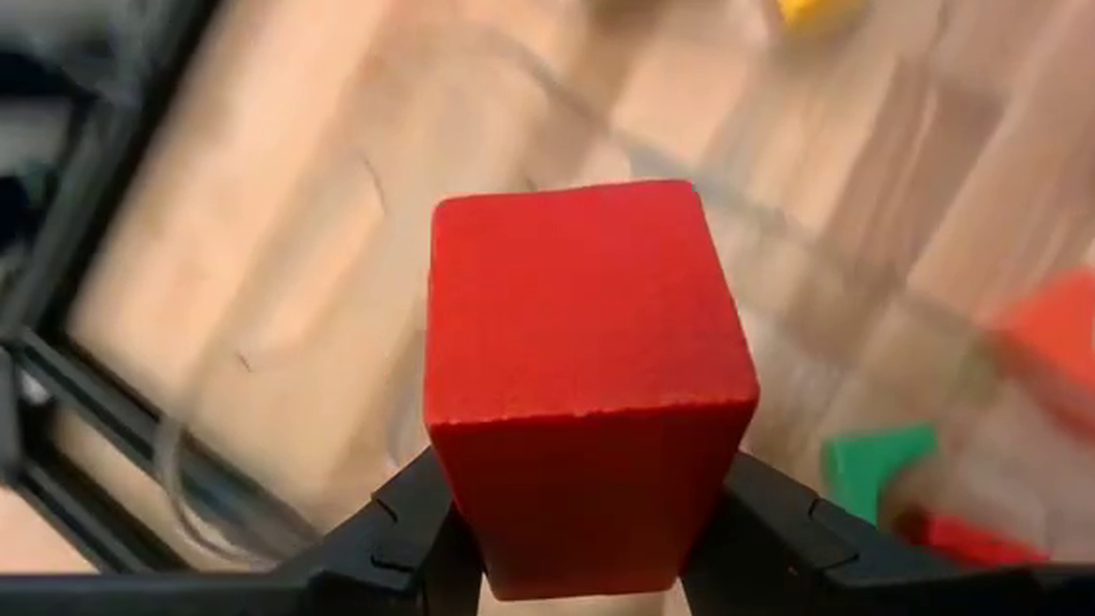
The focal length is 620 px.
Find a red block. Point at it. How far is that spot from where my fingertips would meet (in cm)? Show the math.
Where the fingertips would meet: pixel (571, 452), depth ≈ 11.0 cm
Red block: pixel (584, 377), depth ≈ 5.8 cm
Forward = object depth - fingertip depth = 5.8 - 11.0 = -5.2 cm
Right of the fingertips ≈ -0.3 cm
Down from the fingertips ≈ -1.6 cm
Straight-line distance = √(forward² + right² + down²) = √((-5.2)² + (-0.3)² + (-1.6)²) = 5.4 cm
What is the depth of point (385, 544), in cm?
6.4
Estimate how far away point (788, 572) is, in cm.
6.3
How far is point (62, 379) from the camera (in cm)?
32.8
